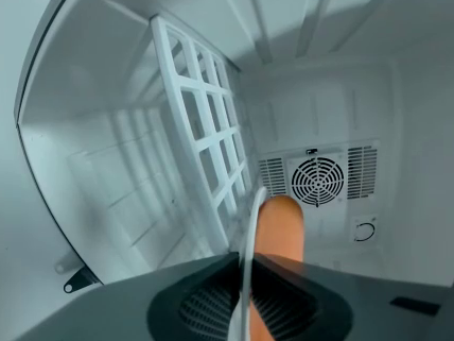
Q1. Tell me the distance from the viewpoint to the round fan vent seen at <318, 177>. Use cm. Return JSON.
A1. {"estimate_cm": 23.0}

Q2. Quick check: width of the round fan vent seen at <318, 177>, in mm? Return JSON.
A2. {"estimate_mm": 82}

